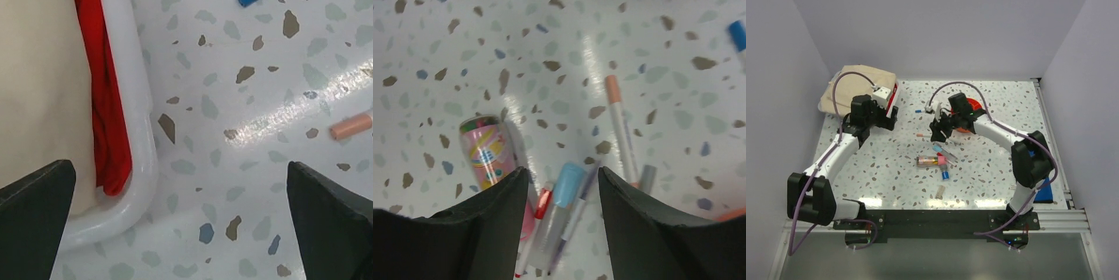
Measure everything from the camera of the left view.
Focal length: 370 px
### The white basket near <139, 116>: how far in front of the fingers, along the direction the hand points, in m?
0.054 m

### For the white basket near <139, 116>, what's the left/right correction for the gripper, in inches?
1.0 in left

